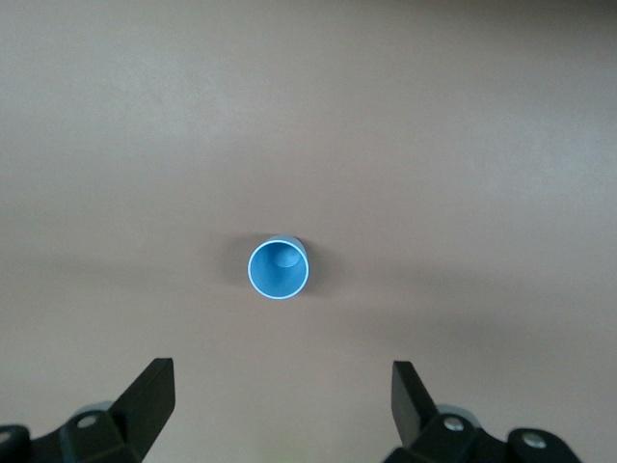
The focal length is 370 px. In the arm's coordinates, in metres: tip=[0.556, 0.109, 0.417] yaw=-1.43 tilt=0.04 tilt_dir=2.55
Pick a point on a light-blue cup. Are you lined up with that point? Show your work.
Light-blue cup: at (280, 260)
Going straight down, the gripper lands at: (308, 232)
Offset right in the image ≈ -0.046 m
Offset up in the image ≈ -0.044 m
Image right, in the arm's axes = (cos(yaw), sin(yaw)) = (cos(-1.43), sin(-1.43)) = (0.140, -0.990)
Image up, in the arm's axes = (-sin(yaw), cos(yaw)) = (0.990, 0.140)
Move = offset right × image right + offset up × image up = -0.046 × (0.140, -0.990) + (-0.044) × (0.990, 0.140) = (-0.050, 0.039) m
Target = tip + move = (0.556, 0.109) + (-0.050, 0.039) = (0.506, 0.148) m
Distance to move = √((-0.050)² + 0.039²) = 0.063 m
Lined up (within 0.02 m)? 0.063 ≥ 0.02, so no
